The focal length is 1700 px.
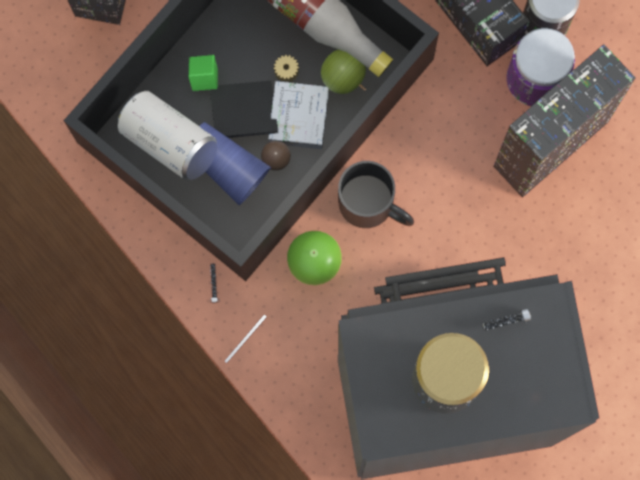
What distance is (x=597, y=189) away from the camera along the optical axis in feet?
7.512

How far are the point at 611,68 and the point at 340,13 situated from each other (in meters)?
0.367

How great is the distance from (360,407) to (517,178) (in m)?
0.515

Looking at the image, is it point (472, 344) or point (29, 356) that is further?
point (29, 356)

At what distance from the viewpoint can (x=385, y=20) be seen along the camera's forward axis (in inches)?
89.88

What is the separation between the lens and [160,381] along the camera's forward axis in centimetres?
296.5

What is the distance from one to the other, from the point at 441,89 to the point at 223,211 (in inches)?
13.43

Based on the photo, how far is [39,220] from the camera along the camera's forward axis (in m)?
3.021

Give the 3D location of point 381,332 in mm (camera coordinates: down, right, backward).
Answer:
(101, 67, -1862)

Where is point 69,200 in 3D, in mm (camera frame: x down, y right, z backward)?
(-70, -446, -3027)

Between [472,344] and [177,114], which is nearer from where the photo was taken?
[472,344]

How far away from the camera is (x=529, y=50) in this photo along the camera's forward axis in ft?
7.259

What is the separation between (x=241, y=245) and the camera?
2276mm

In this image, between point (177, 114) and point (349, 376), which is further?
point (177, 114)

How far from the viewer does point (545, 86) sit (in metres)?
2.220

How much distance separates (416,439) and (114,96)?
69.6cm

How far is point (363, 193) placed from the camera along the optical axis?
2.287 m
